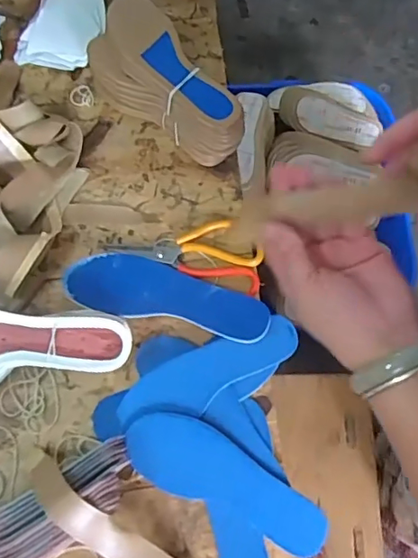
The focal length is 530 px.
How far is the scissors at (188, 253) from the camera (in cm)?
64.8
